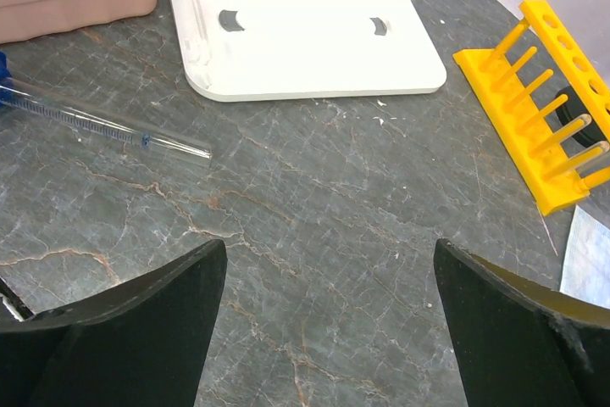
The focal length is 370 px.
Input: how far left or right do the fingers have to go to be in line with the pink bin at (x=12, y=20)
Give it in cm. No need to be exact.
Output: That's 25 cm left.
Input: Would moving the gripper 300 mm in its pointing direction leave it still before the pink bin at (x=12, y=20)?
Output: No.
